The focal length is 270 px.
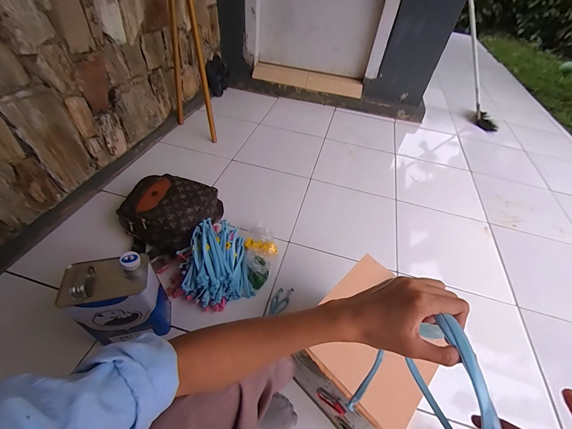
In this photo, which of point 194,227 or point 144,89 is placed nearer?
point 194,227

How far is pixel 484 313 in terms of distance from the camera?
0.791m

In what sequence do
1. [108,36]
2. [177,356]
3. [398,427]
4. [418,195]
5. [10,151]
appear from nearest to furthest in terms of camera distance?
[177,356]
[398,427]
[10,151]
[108,36]
[418,195]

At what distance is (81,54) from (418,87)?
1.621 m

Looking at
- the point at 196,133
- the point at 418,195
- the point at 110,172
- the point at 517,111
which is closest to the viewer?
the point at 110,172

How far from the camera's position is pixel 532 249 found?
42.99 inches

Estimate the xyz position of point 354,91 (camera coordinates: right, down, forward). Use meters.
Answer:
(0.421, -0.762, 1.657)

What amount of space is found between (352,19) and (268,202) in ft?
3.855

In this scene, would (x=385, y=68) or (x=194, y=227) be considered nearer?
(x=194, y=227)

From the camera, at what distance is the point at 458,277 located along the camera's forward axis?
1088 mm

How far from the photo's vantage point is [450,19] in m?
1.326

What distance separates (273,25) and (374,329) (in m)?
1.777

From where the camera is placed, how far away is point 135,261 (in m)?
0.578

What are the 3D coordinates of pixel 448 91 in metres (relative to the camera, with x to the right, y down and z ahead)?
(1.036, -0.786, 1.716)

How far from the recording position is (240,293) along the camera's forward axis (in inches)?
31.63

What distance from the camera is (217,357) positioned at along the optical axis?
0.924 feet

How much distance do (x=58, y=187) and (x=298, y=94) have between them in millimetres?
1342

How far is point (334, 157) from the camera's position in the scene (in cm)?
141.3

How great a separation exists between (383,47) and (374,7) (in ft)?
0.643

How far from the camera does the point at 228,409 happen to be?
320mm

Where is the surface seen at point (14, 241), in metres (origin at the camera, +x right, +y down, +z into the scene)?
(-0.792, 0.079, 0.786)

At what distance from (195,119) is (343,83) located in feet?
2.999

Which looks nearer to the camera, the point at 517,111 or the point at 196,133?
the point at 196,133
